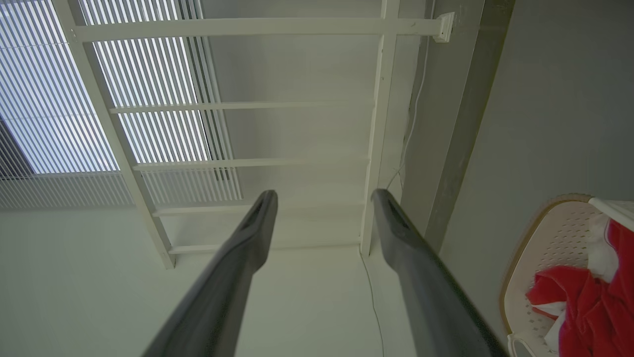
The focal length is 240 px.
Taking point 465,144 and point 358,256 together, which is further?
point 358,256

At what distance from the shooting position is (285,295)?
39.54 inches

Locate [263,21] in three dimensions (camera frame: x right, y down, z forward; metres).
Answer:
(-0.140, -0.404, 0.625)

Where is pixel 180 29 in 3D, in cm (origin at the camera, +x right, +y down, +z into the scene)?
(-35.8, -38.4, 62.0)

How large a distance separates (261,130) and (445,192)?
2.310ft

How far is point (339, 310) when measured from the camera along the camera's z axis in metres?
1.003

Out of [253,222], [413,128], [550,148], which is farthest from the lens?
[413,128]

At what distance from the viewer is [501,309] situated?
0.410m

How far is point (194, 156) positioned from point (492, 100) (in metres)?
0.934

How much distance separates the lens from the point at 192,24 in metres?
0.617

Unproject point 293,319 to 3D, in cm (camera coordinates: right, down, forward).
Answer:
(-9.5, 58.1, 98.4)

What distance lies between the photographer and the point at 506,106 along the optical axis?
1.812 feet

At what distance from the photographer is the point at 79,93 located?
88.5cm

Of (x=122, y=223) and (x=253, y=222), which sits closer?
(x=253, y=222)

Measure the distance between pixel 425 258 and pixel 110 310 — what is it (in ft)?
4.628

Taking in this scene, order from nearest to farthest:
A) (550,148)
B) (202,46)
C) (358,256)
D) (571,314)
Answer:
(571,314)
(550,148)
(202,46)
(358,256)

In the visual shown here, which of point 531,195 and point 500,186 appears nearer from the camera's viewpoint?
point 531,195

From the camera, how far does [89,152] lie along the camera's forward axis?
102.3 cm

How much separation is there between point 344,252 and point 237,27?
2.972ft

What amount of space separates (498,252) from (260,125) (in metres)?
0.870

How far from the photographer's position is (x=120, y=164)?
0.785 meters

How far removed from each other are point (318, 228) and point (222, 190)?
44.4 centimetres

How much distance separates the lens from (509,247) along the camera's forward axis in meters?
0.563
